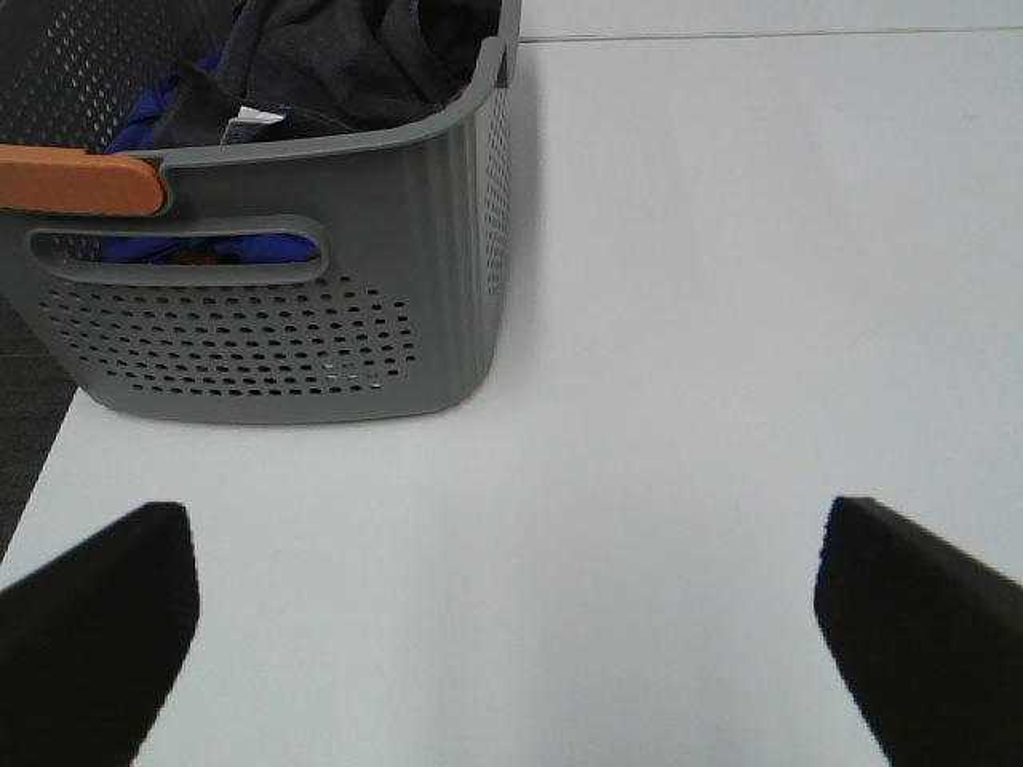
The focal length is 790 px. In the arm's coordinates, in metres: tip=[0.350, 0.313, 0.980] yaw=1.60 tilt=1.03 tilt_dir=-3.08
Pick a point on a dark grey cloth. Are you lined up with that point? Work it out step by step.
Dark grey cloth: at (344, 55)
Spot straight below the gripper: below the picture
Offset right in the picture ≈ -0.106 m
Offset up in the picture ≈ 0.402 m
Picture right, in the arm's axes = (cos(yaw), sin(yaw)) = (cos(1.60), sin(1.60)) = (-0.029, 1.000)
Picture up, in the arm's axes = (-sin(yaw), cos(yaw)) = (-1.000, -0.029)
Move = offset right × picture right + offset up × picture up = -0.106 × (-0.029, 1.000) + 0.402 × (-1.000, -0.029) = (-0.399, -0.118) m
Target = tip + move = (0.350, 0.313) + (-0.399, -0.118) = (-0.049, 0.195) m
Distance to move = √((-0.399)² + (-0.118)²) = 0.416 m
Lined up (within 0.02 m)? 0.416 ≥ 0.02, so no
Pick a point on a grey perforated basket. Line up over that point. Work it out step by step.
Grey perforated basket: at (274, 306)
Spot straight below the gripper: below the picture
Offset right in the picture ≈ -0.109 m
Offset up in the picture ≈ 0.184 m
Picture right, in the arm's axes = (cos(yaw), sin(yaw)) = (cos(1.60), sin(1.60)) = (-0.029, 1.000)
Picture up, in the arm's axes = (-sin(yaw), cos(yaw)) = (-1.000, -0.029)
Move = offset right × picture right + offset up × picture up = -0.109 × (-0.029, 1.000) + 0.184 × (-1.000, -0.029) = (-0.181, -0.114) m
Target = tip + move = (0.350, 0.313) + (-0.181, -0.114) = (0.169, 0.199) m
Distance to move = √((-0.181)² + (-0.114)²) = 0.214 m
Already lined up (within 0.02 m)? 0.214 ≥ 0.02, so no
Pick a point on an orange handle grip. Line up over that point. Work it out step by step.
Orange handle grip: at (80, 179)
Spot straight below the gripper: below the picture
Offset right in the picture ≈ -0.155 m
Offset up in the picture ≈ 0.176 m
Picture right, in the arm's axes = (cos(yaw), sin(yaw)) = (cos(1.60), sin(1.60)) = (-0.029, 1.000)
Picture up, in the arm's axes = (-sin(yaw), cos(yaw)) = (-1.000, -0.029)
Move = offset right × picture right + offset up × picture up = -0.155 × (-0.029, 1.000) + 0.176 × (-1.000, -0.029) = (-0.172, -0.160) m
Target = tip + move = (0.350, 0.313) + (-0.172, -0.160) = (0.178, 0.153) m
Distance to move = √((-0.172)² + (-0.160)²) = 0.235 m
Already lined up (within 0.02 m)? 0.235 ≥ 0.02, so no
